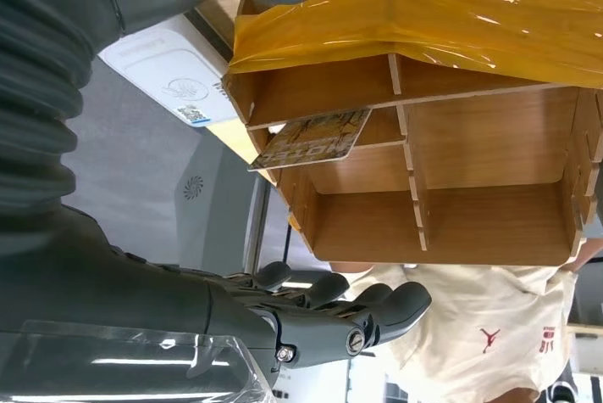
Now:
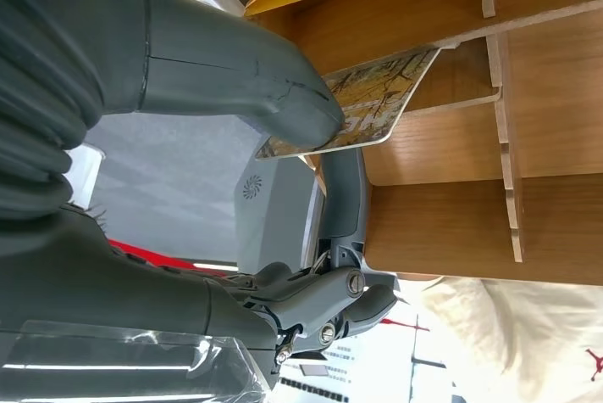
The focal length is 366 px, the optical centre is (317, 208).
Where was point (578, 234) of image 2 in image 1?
[463, 230]
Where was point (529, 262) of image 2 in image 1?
[432, 250]
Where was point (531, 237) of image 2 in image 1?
[433, 232]
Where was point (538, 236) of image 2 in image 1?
[438, 231]
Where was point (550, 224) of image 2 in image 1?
[446, 223]
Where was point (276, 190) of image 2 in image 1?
[219, 191]
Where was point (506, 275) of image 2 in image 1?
[415, 260]
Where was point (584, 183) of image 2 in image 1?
[468, 194]
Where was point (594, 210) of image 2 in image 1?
[473, 213]
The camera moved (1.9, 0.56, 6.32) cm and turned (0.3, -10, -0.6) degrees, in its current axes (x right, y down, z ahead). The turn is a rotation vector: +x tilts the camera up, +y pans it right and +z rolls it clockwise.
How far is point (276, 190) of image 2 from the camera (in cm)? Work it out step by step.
Same point in image 1: (219, 191)
Lens distortion: small
Without the rotation = (219, 191) rotated by (-0.3, 10, 0.6) degrees = (285, 193)
Disparity in x = 285 − 276 = 9 px, too small to triangulate
Estimated depth ≈ 107.8 cm
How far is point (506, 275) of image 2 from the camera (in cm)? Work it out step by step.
Same point in image 1: (415, 260)
Lens distortion: small
Without the rotation = (415, 260) rotated by (-0.3, 10, 0.6) degrees = (487, 267)
Disparity in x = 487 − 506 = -19 px
Pixels from centre = 487 − 317 = 170 px
Depth = (focal length × move right − pixels from centre × move ahead) ÷ disparity = (366 × 1.9 − 170 × 6.32) ÷ (-19) = (695.4 − 1074.4) ÷ (-19) = -379 ÷ (-19) = 19.9 cm
